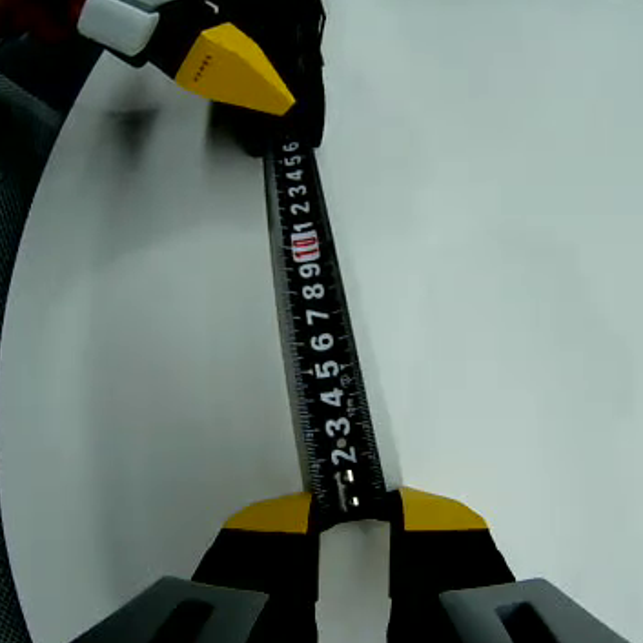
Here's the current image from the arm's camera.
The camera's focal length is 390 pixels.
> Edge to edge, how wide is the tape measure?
2.3 cm
